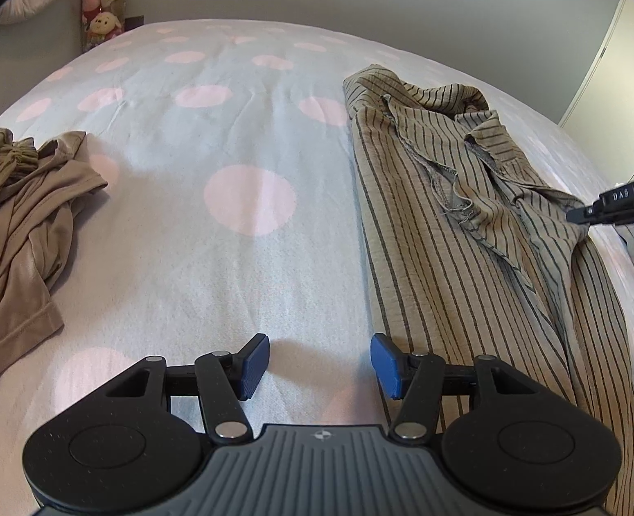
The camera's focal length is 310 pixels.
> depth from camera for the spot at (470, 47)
120.0 centimetres.
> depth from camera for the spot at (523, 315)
20.2 centimetres.
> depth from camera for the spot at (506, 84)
133.7 centimetres.
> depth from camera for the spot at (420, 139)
29.7 centimetres.
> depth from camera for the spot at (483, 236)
22.9 centimetres.
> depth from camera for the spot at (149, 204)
19.7 centimetres.
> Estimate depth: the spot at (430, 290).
19.6 centimetres.
